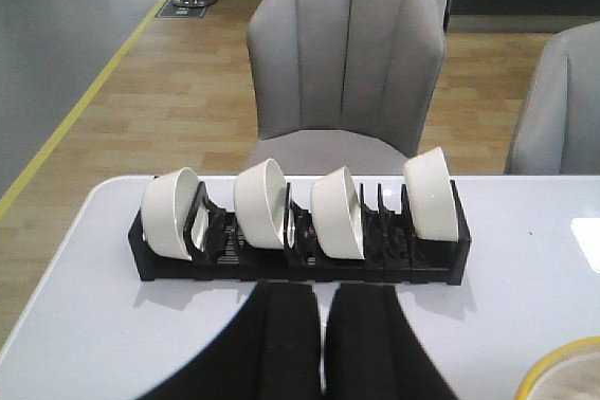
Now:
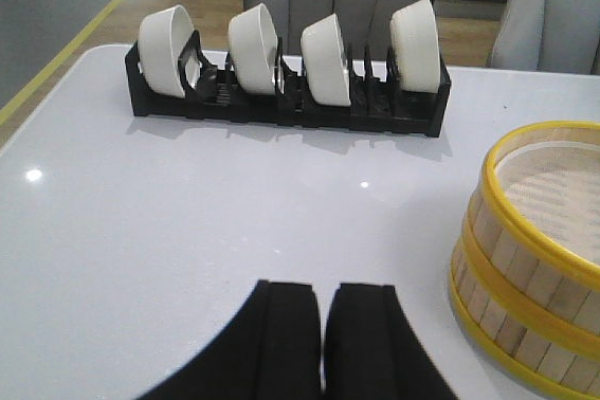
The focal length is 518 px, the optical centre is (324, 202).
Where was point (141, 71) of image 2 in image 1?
[145, 240]
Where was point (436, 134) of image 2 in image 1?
[458, 282]
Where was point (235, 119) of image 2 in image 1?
[245, 277]
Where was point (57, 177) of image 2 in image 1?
[63, 378]
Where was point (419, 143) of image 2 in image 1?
[440, 294]
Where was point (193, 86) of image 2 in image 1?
[199, 246]
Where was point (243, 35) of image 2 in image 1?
[248, 195]
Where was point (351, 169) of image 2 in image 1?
hidden
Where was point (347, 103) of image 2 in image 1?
[360, 256]
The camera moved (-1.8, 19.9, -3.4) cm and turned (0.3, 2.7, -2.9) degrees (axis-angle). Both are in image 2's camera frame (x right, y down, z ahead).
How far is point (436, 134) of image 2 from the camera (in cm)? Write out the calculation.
Match in image 1: (458, 282)
Lens distortion: small
With the camera's turn undone = (458, 282) rotated by (-0.3, -2.7, 2.9) degrees = (428, 290)
Shift in y = 290 - 134 = 156 px
Pixels from centre = 290 - 202 = 88 px
Depth = (focal length * move down - pixels from centre * move ahead) / shift = (518 * 19.9 - 88 * (-3.4)) / 156 = (10308.2 - (-299.2)) / 156 = 10607.4 / 156 = 68.0 cm
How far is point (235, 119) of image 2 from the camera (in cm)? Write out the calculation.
Match in image 1: (245, 277)
Lens distortion: small
With the camera's turn undone = (245, 277) rotated by (-0.3, -2.7, 2.9) degrees = (216, 276)
Shift in y = 276 - 119 = 157 px
Pixels from centre = 276 - 202 = 74 px
Depth = (focal length * move down - pixels from centre * move ahead) / shift = (518 * 19.9 - 74 * (-3.4)) / 157 = (10308.2 - (-251.6)) / 157 = 10559.8 / 157 = 67.3 cm
